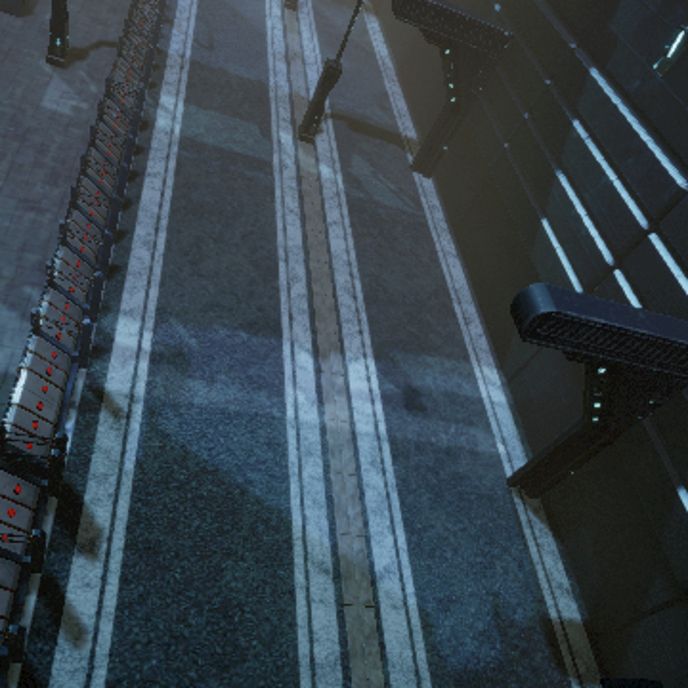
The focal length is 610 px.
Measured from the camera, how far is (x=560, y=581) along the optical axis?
12215 mm

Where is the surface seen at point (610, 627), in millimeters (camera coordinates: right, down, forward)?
(4831, 5217, 11473)

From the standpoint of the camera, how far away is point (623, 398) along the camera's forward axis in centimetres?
1083

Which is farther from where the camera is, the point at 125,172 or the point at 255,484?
the point at 125,172

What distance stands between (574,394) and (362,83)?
1655 centimetres

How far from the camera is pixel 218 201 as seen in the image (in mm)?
15902

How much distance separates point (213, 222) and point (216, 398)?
5461 mm

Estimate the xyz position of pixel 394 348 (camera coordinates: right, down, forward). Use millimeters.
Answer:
(1155, 136, 14835)

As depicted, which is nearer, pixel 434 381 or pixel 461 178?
pixel 434 381

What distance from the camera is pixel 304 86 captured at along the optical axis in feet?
73.5

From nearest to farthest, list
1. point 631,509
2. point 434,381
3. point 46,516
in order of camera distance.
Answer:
point 46,516, point 631,509, point 434,381

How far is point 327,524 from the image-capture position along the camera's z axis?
10.9m

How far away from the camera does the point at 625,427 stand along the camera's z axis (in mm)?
11550

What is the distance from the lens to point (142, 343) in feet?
38.9

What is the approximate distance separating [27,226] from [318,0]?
21.9 m

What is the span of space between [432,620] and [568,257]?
8559 millimetres

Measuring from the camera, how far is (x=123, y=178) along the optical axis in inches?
529

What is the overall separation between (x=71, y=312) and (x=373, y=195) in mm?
10832

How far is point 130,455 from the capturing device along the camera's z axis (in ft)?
33.4

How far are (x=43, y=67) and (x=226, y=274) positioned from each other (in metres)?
8.71

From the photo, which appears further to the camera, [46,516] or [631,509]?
[631,509]

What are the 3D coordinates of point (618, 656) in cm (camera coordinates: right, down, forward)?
(482, 557, 1112)

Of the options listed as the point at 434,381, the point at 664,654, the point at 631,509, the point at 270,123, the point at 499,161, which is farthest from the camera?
the point at 270,123
